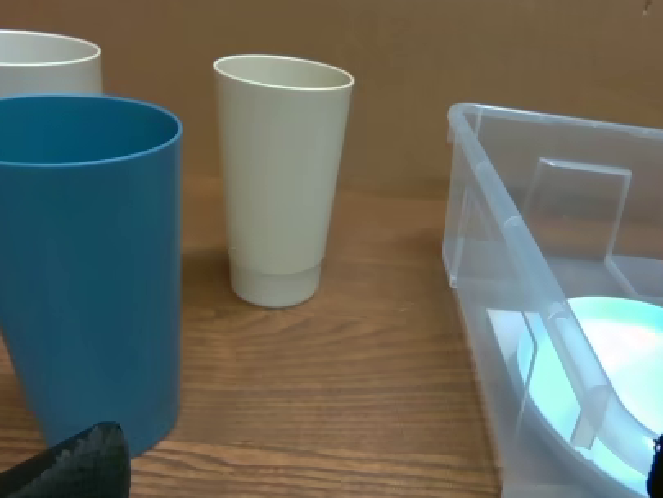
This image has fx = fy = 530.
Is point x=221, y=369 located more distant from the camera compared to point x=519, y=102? No
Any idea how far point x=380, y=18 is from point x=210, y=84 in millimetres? 187 millimetres
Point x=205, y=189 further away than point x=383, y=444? Yes
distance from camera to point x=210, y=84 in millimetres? 572 millimetres
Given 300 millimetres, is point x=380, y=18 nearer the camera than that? No
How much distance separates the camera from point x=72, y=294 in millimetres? 220 millimetres
